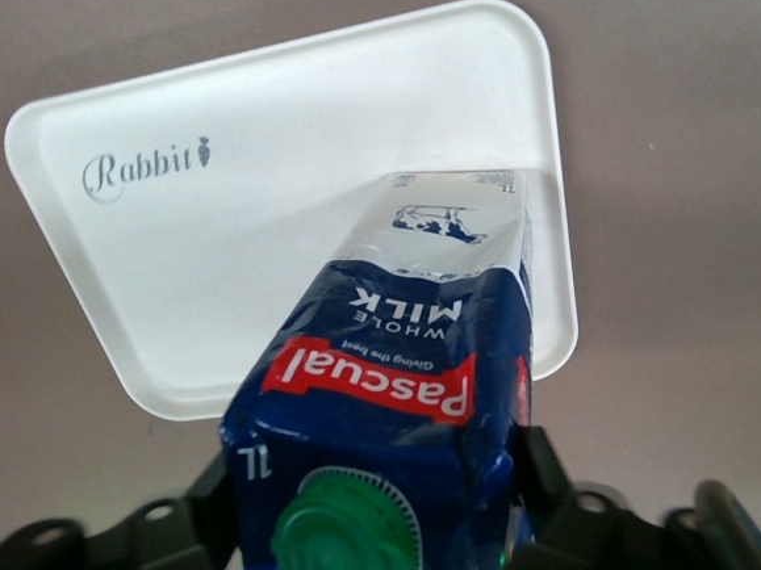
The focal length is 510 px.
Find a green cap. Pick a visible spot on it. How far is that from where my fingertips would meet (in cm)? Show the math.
Where the fingertips would meet: pixel (390, 441), depth ≈ 16.4 cm
Green cap: pixel (343, 523), depth ≈ 10.8 cm
Ahead = object depth - fingertip depth = 10.8 - 16.4 = -5.6 cm
Right of the fingertips ≈ -0.6 cm
Down from the fingertips ≈ -0.3 cm
Straight-line distance = √(ahead² + right² + down²) = √((-5.6)² + (-0.6)² + (-0.3)²) = 5.6 cm
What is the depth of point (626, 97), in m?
0.261
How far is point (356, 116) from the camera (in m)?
0.267
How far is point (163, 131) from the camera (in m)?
0.276
